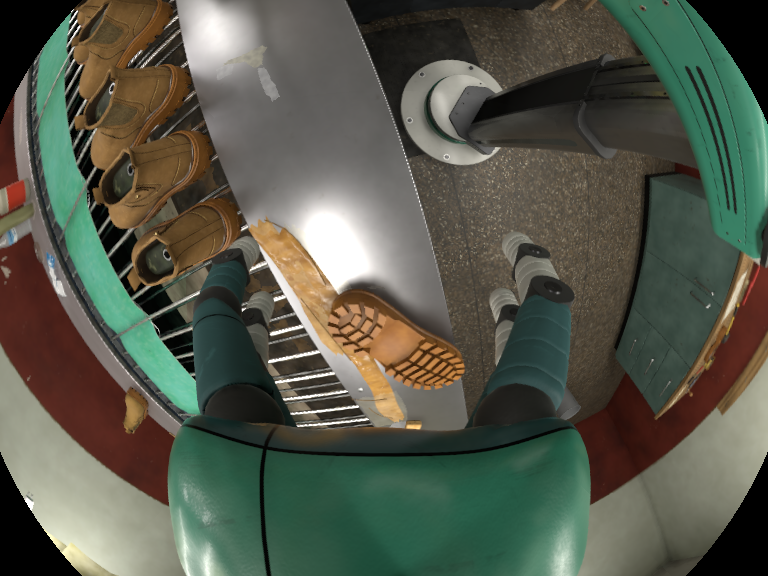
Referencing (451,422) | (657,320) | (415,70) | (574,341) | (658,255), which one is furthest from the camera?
(574,341)

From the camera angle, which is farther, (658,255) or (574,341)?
(574,341)

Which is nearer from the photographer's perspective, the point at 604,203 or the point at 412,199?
the point at 412,199

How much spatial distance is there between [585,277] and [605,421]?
279.3 cm

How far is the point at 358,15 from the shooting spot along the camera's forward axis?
0.534 metres

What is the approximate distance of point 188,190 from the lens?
61.4cm

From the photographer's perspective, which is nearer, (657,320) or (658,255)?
(658,255)

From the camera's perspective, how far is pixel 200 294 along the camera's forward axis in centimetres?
7.2

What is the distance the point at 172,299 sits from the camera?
0.813 m

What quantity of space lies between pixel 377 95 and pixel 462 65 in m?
0.862

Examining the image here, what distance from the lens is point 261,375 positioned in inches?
2.04

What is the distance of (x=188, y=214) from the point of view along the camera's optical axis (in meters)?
0.285

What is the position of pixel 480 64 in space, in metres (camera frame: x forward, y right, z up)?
(0.728, 0.419, 0.970)

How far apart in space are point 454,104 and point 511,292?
924mm

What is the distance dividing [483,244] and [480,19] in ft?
3.740

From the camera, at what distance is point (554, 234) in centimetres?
113.0

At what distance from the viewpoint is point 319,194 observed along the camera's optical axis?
0.330 metres

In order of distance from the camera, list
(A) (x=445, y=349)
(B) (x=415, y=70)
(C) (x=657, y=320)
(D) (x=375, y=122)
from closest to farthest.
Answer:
(D) (x=375, y=122) < (A) (x=445, y=349) < (B) (x=415, y=70) < (C) (x=657, y=320)

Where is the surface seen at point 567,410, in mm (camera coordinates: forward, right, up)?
(1637, 1636, -1092)

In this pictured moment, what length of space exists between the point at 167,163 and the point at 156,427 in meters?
2.618

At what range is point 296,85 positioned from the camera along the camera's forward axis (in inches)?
9.75

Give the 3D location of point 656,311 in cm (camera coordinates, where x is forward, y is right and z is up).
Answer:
(100.8, 191.0, -16.5)

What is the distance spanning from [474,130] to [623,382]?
341.0cm
